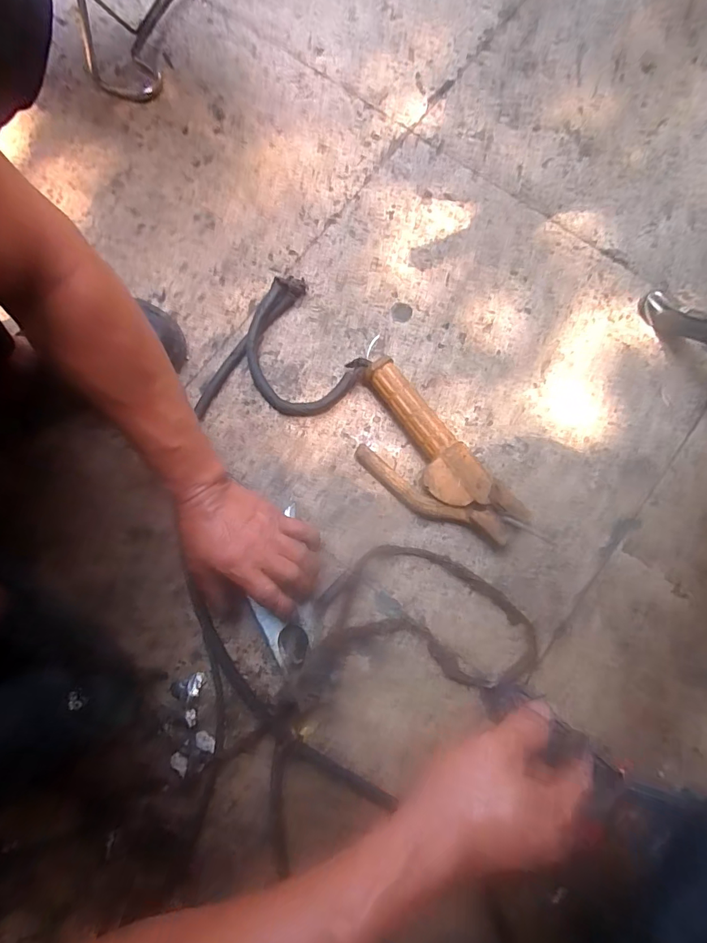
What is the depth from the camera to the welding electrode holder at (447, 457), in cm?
49.2
